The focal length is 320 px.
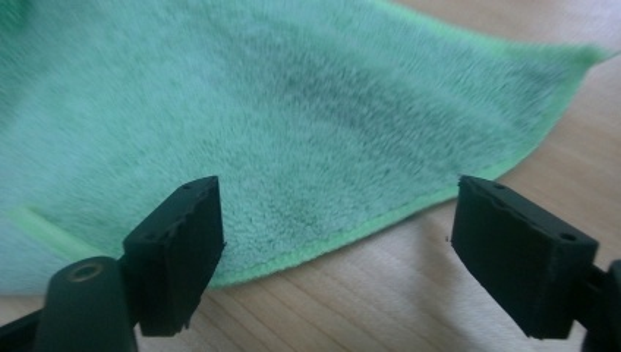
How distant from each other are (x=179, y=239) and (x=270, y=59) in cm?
9.5

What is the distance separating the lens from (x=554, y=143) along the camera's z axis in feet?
0.41

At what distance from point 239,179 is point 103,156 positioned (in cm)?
5.7

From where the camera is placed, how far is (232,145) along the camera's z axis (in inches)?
4.72

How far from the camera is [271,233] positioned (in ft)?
0.33

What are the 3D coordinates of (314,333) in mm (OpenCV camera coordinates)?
(1, 53, 107)

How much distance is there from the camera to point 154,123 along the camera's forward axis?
0.13 m

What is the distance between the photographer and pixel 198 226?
7.7 cm

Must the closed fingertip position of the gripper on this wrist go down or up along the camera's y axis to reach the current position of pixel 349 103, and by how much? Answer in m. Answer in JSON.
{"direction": "up", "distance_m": 0.034}

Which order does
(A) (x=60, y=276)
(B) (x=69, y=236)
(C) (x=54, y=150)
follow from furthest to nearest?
(C) (x=54, y=150) > (B) (x=69, y=236) > (A) (x=60, y=276)

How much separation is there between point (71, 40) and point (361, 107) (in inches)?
6.14

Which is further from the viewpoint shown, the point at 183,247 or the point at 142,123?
the point at 142,123

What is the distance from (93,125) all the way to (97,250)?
0.06 m

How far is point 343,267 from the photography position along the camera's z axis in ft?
0.38

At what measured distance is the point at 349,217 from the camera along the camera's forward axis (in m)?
0.10

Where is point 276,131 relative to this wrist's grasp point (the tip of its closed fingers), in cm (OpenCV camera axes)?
(-2.2, -2.3, 0.8)

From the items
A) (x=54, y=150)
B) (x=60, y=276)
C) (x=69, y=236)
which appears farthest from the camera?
(x=54, y=150)

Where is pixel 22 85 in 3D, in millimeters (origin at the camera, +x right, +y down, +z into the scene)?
(-138, -43, 152)

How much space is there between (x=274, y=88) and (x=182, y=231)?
0.261 ft

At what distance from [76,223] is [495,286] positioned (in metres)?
0.13

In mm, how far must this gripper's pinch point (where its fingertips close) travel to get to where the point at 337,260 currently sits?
23

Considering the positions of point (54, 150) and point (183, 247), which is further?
point (54, 150)

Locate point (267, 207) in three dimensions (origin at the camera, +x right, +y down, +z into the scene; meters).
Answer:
(-0.014, 0.010, 0.104)

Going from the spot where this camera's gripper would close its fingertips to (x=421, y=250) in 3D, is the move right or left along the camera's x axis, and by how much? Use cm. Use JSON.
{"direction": "right", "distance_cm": 3.1}

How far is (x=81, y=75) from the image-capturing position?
0.15 meters

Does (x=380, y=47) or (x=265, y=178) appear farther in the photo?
(x=380, y=47)

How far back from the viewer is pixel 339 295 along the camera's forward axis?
111mm
